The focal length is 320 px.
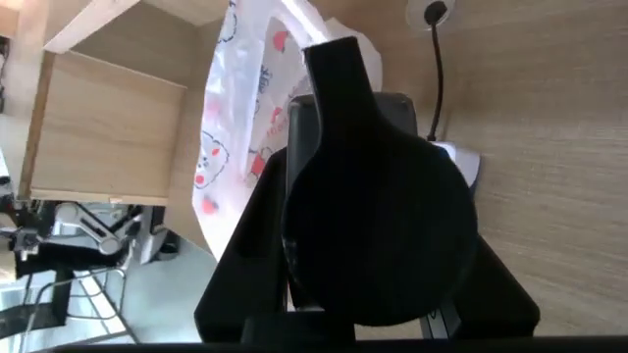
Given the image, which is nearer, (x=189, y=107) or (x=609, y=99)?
(x=609, y=99)

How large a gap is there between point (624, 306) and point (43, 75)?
0.802m

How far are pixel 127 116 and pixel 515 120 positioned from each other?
688mm

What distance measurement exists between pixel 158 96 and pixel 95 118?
0.421 feet

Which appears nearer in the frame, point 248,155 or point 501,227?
point 501,227

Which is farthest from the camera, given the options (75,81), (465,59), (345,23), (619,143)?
(75,81)

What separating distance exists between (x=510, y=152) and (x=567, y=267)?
0.095 metres

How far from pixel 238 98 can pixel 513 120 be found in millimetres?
276

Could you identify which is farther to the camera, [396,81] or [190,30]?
[190,30]

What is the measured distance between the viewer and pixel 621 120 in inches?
8.62

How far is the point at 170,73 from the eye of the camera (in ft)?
2.216

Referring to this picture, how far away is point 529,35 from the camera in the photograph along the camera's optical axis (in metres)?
0.265

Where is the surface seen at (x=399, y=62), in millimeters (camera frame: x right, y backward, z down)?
(96, -352, -125)

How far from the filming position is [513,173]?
25.9 cm

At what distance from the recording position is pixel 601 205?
0.720 ft

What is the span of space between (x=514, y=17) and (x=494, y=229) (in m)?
0.186

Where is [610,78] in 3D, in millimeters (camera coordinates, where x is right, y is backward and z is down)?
(213, -226, -69)

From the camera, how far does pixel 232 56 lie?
13.35 inches

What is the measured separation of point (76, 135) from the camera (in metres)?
0.612

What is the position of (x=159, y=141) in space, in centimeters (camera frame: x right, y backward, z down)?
(-34.7, -71.5, -7.5)

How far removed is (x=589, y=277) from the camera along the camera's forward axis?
21.8 centimetres

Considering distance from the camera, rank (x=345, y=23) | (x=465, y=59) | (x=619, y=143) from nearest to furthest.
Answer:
1. (x=619, y=143)
2. (x=465, y=59)
3. (x=345, y=23)

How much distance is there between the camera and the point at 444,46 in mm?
316
